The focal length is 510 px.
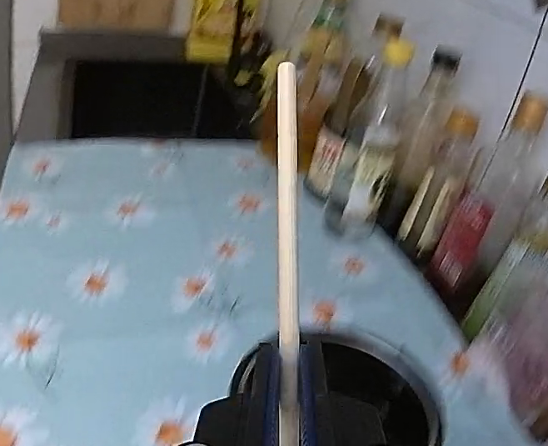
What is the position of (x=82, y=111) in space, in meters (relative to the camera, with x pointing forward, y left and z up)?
(0.881, 0.351, 0.204)

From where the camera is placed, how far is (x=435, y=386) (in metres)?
0.463

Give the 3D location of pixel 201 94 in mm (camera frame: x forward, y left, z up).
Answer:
(1155, 169, 295)

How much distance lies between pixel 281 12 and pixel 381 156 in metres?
0.680

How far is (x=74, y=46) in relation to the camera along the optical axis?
40.66 inches

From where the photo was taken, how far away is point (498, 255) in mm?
499

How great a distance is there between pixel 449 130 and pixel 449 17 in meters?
0.179

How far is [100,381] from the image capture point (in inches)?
15.80

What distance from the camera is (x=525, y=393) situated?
400mm

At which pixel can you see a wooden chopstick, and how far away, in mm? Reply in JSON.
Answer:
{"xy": [286, 207], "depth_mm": 141}

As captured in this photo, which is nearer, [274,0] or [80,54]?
[80,54]

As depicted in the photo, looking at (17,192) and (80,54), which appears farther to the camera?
(80,54)

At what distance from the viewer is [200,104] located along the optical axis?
1169mm

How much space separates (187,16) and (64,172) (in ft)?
2.067

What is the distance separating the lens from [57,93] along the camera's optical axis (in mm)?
863

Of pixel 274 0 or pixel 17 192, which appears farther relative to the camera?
pixel 274 0

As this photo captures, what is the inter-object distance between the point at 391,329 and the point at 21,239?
413 millimetres

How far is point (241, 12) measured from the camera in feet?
3.293
